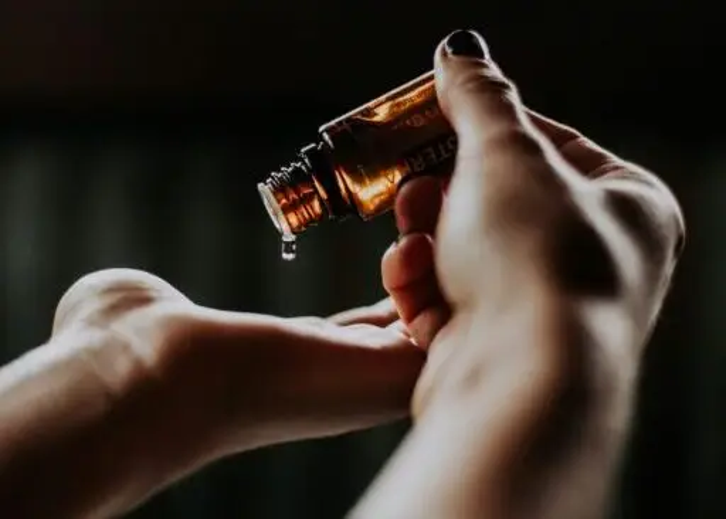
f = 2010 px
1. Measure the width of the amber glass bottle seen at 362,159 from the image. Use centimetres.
2.9 cm
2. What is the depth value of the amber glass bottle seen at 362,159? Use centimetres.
56.1 cm
